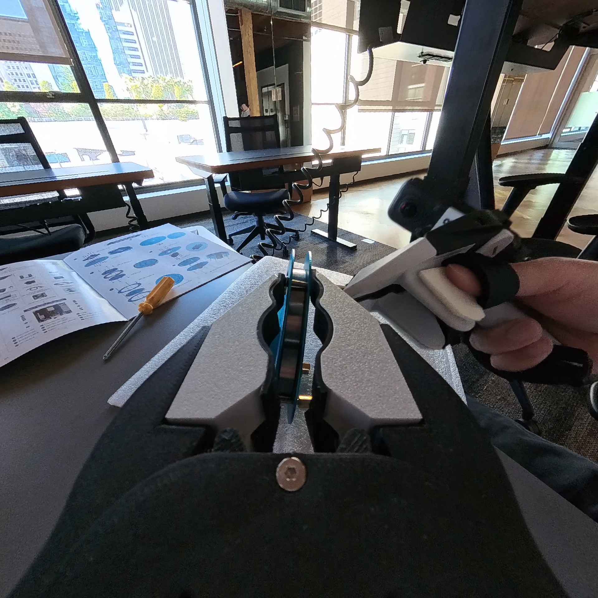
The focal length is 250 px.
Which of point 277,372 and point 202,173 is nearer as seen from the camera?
point 277,372

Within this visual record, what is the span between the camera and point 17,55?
2.032m

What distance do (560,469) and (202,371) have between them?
38.3cm

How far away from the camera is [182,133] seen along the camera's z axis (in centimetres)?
292.6

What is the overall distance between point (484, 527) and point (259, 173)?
1529 millimetres

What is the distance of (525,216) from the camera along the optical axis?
262.3 centimetres

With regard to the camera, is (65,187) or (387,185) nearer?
(65,187)

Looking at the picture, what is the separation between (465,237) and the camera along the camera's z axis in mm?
158

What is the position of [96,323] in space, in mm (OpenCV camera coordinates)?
(-233, 28, 289)

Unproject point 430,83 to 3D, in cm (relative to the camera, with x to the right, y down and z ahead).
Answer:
(239.1, -392.8, 456.9)

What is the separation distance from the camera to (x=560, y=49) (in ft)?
2.873

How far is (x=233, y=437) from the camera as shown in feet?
0.195

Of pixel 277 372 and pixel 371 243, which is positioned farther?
pixel 371 243

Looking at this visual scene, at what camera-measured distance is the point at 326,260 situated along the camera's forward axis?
6.652 ft

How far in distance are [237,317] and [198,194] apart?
11.346 ft

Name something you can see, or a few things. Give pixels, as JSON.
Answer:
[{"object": "foam mat", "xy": [226, 310]}]

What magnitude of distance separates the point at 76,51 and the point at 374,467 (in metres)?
3.659

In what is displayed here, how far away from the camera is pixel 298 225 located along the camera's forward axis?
2765 mm
